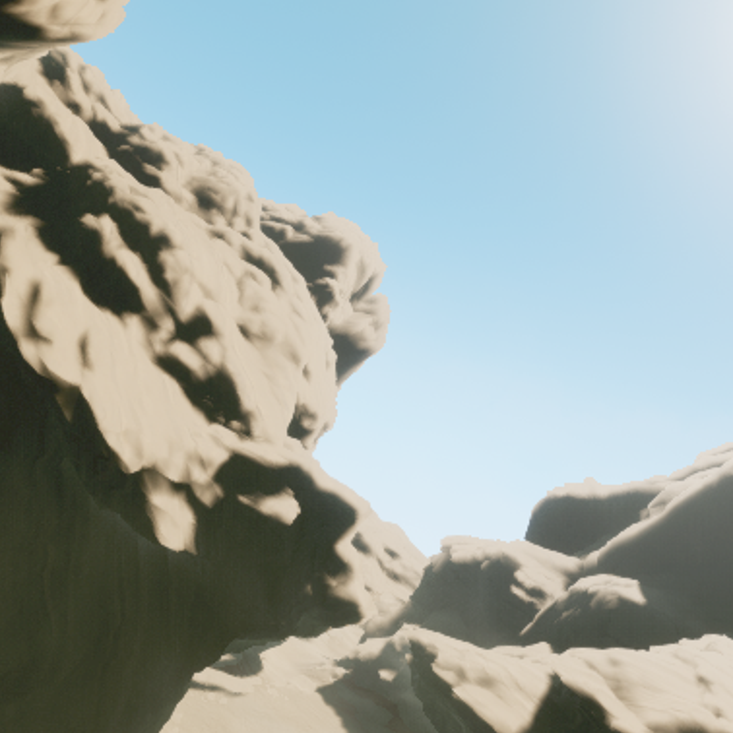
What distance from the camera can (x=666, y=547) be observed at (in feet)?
225

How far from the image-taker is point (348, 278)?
68.3 m

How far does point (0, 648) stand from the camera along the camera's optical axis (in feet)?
75.8

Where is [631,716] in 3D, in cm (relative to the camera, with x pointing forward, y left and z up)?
(3259, -1285, -1640)

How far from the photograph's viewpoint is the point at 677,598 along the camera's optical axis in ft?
200

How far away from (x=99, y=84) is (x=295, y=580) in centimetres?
3947

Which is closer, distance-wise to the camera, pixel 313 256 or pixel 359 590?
pixel 359 590

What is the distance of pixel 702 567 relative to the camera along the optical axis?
215ft

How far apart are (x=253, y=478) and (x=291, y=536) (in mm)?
3270

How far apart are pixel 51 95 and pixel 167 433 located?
26.7 m

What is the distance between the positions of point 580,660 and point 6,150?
44957 mm

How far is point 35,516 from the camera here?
25.9m

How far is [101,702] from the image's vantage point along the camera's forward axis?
26797 mm

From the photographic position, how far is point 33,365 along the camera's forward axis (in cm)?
2592

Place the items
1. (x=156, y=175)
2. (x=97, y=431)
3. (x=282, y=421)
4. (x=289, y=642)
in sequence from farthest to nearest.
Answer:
(x=289, y=642) → (x=156, y=175) → (x=282, y=421) → (x=97, y=431)

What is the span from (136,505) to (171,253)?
596 inches

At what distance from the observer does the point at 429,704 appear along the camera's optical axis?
42.4 meters

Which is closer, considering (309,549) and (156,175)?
(309,549)

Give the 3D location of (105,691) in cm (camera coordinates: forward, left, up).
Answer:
(2694, 1001, -1215)

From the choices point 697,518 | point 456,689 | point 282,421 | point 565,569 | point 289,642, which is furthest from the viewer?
point 289,642

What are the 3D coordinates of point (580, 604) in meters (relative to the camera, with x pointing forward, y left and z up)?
(60.97, -19.95, -21.20)

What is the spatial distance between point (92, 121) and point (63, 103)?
2283 millimetres

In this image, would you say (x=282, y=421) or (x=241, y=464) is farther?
(x=282, y=421)
